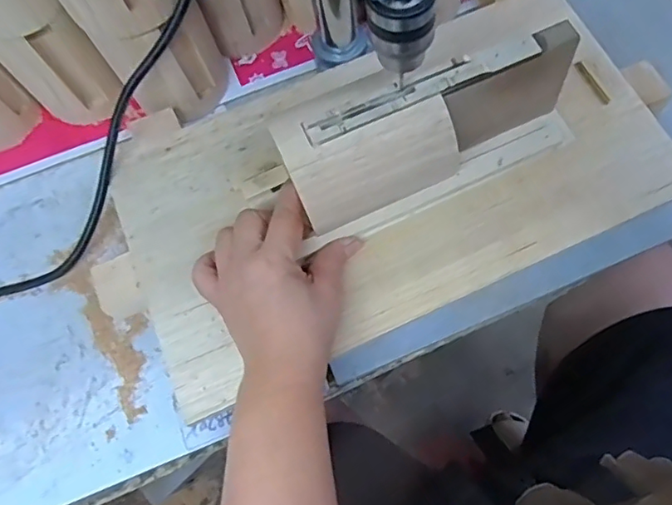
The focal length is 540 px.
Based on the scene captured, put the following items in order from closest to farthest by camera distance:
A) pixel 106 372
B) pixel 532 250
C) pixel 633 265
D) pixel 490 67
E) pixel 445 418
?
pixel 490 67 < pixel 532 250 < pixel 106 372 < pixel 633 265 < pixel 445 418

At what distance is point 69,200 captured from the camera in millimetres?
463

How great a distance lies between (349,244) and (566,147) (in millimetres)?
171

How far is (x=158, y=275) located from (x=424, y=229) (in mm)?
191

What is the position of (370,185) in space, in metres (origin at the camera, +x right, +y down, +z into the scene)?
(0.021, -0.040, 0.324)

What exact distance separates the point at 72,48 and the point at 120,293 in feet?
0.609

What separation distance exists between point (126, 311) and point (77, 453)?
10.0cm

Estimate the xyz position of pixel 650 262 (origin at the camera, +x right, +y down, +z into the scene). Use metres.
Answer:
(0.317, 0.010, 0.516)

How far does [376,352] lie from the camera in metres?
0.385

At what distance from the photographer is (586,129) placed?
0.384 meters

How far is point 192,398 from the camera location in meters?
0.355

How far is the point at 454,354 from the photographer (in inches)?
41.71

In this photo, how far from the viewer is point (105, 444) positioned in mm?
382

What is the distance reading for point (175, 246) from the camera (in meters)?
0.401

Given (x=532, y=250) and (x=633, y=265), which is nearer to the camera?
(x=532, y=250)

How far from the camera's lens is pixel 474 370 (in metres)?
1.049

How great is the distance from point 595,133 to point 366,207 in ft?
0.618

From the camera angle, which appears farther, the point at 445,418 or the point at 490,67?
the point at 445,418

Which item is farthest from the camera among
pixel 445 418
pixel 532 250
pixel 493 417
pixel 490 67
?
pixel 445 418

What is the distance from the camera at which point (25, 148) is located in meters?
0.482

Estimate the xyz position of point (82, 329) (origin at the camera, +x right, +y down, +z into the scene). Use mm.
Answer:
(-185, 57, 417)

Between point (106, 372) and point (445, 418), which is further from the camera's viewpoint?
point (445, 418)

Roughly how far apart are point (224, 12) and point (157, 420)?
31.3 cm
